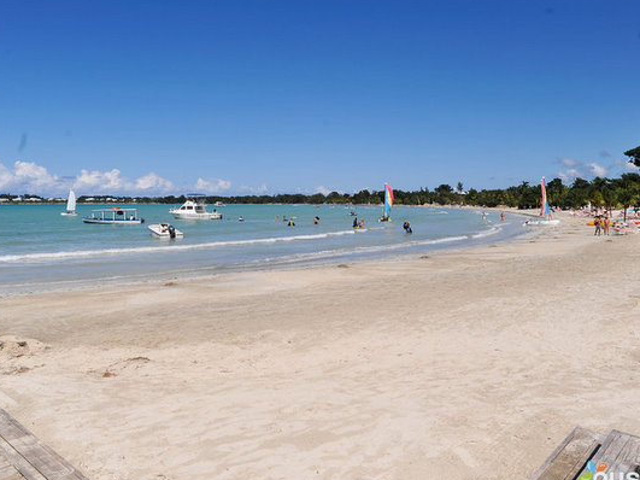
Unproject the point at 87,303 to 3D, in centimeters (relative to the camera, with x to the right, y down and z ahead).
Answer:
(-673, 183, 1369)

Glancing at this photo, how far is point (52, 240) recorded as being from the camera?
41105mm

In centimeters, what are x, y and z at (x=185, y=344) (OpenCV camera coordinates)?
(-255, 197, 898)

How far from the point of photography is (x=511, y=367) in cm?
696

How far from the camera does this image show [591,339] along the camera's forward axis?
8351 millimetres

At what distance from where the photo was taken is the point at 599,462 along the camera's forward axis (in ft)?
9.82

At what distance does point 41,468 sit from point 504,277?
622 inches

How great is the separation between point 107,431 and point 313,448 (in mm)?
2126

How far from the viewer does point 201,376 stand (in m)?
6.87

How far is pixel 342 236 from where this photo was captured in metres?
44.2

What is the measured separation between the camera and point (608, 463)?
2.98 metres

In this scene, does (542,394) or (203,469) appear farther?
(542,394)

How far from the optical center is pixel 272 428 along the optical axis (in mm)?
4900

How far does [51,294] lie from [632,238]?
3540cm

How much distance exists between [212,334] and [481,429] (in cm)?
616

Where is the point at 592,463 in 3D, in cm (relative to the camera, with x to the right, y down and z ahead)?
(167, 137, 300)

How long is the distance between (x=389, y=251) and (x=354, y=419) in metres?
25.4

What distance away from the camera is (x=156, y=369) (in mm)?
7246

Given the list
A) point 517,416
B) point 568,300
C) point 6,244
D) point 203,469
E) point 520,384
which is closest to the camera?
point 203,469

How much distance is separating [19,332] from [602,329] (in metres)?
11.9

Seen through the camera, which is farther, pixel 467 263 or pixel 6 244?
pixel 6 244

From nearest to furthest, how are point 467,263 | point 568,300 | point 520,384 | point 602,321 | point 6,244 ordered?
1. point 520,384
2. point 602,321
3. point 568,300
4. point 467,263
5. point 6,244

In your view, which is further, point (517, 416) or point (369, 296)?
point (369, 296)
